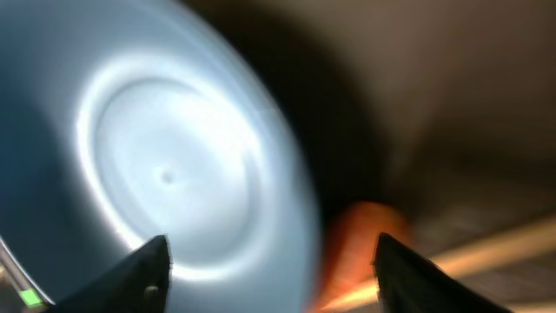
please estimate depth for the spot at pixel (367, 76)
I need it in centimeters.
The z-distance from the camera to the spot at pixel (367, 76) is 11.9 centimeters.
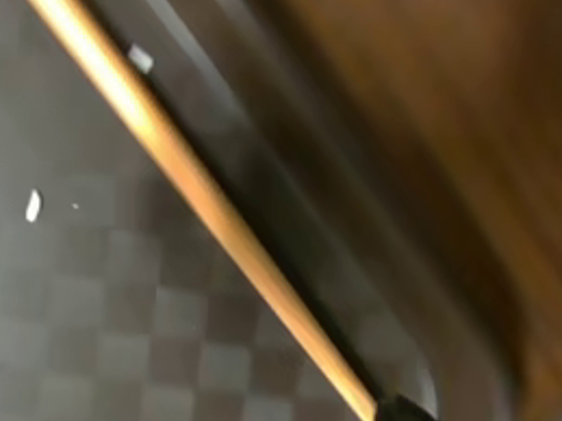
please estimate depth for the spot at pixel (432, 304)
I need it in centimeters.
The z-distance from the camera to the spot at pixel (432, 304) is 17.8 centimeters.
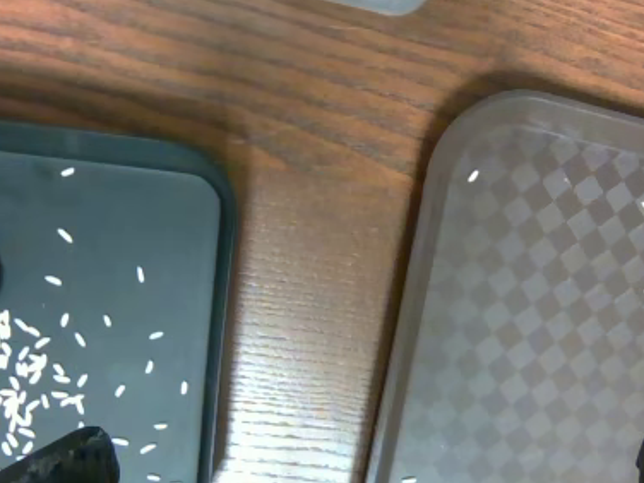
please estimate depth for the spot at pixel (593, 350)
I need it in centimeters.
The z-distance from the camera to the spot at pixel (593, 350) is 27.6 centimeters.
